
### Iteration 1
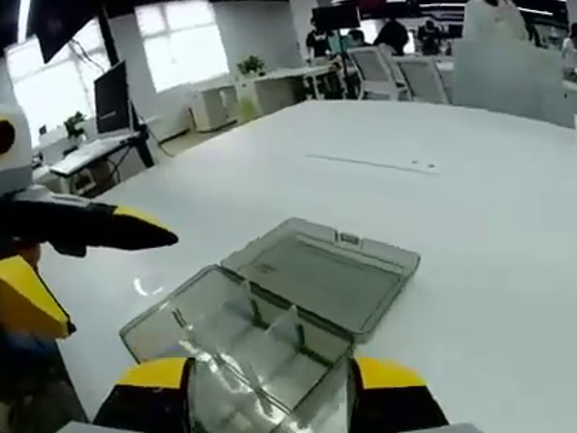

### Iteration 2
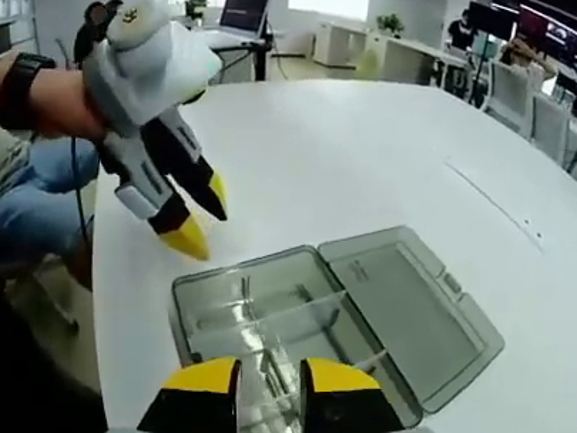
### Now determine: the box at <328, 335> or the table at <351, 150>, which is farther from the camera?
the table

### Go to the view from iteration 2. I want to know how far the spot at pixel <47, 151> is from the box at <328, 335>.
1.05 m

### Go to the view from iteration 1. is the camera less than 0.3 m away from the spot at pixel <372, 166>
no

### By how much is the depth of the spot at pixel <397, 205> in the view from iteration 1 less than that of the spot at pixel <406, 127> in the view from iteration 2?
0.21 m

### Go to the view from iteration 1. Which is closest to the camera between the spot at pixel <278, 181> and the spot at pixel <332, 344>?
the spot at pixel <332, 344>

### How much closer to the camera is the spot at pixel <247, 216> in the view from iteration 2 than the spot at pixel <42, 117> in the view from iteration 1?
2.70 m

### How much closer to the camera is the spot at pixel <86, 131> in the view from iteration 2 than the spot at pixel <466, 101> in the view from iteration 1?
0.75 m

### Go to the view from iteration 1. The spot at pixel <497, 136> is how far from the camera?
0.61 m

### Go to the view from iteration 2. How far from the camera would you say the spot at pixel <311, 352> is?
0.22 m

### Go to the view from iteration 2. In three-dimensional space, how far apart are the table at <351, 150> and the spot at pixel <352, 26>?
4.99 m

